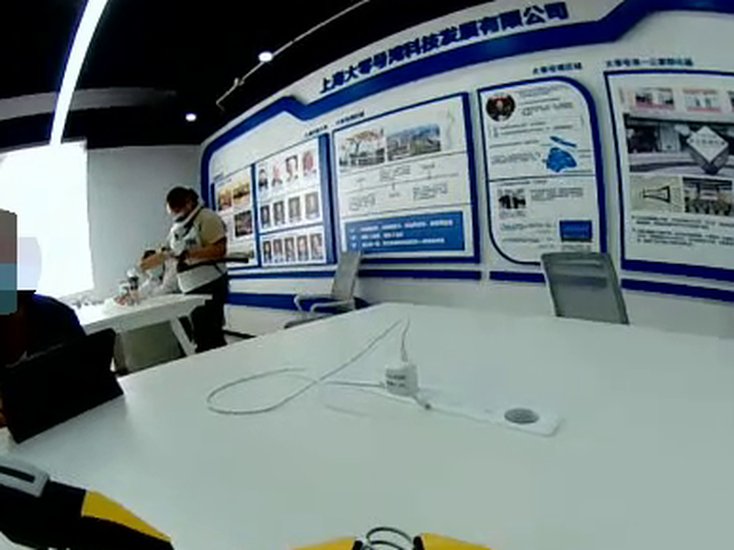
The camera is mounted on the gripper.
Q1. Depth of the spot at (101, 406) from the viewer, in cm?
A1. 53 cm

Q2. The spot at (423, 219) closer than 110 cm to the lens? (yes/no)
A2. no

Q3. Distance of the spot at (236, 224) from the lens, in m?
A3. 4.25 m

